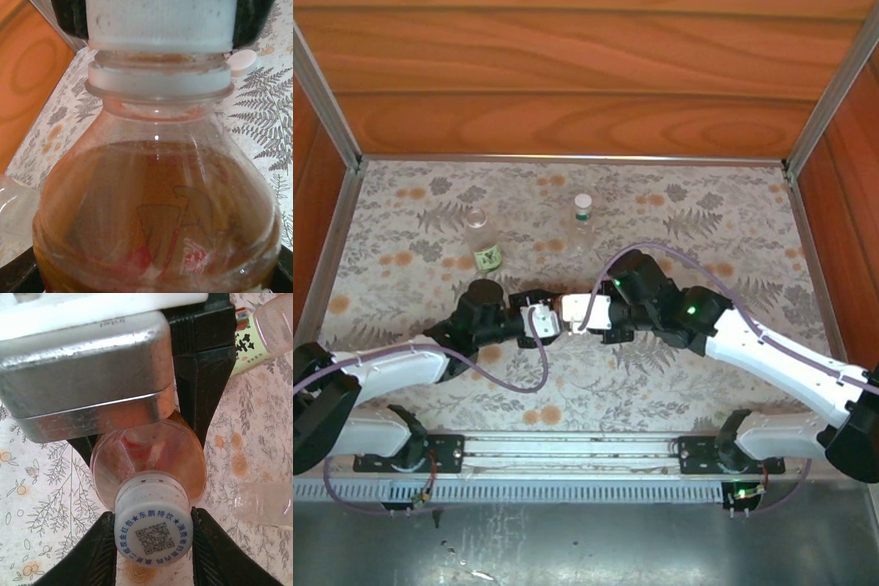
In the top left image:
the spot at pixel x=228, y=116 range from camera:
0.277 meters
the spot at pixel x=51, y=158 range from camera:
0.448 meters
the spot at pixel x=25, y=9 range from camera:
0.667 meters
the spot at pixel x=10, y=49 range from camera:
0.625 meters
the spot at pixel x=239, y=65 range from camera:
0.302 meters
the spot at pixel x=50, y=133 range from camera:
0.514 meters
